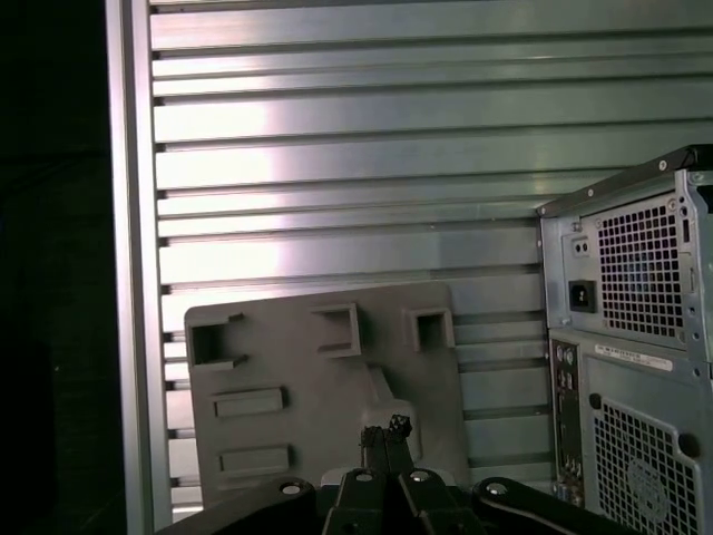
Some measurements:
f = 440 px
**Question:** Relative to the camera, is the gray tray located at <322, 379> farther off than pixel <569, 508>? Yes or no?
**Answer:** Yes

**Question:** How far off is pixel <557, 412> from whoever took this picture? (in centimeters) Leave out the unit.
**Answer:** 35.0

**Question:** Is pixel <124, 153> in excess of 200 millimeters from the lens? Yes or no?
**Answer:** Yes

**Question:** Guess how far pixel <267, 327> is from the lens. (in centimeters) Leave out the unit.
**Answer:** 35.9

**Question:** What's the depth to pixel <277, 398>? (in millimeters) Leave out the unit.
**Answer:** 346

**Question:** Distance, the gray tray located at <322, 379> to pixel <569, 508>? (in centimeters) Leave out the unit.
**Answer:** 27.2

